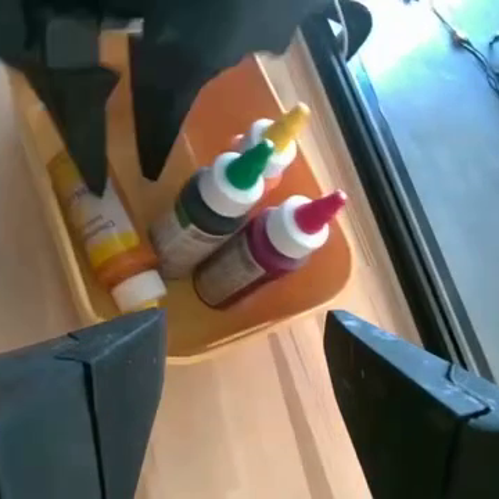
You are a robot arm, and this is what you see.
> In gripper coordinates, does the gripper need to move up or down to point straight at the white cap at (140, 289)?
You'd move down.
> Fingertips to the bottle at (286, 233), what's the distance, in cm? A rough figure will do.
roughly 11 centimetres
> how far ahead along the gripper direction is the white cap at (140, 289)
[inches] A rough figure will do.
5 inches from the fingertips.
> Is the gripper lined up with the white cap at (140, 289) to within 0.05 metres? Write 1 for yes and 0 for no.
0
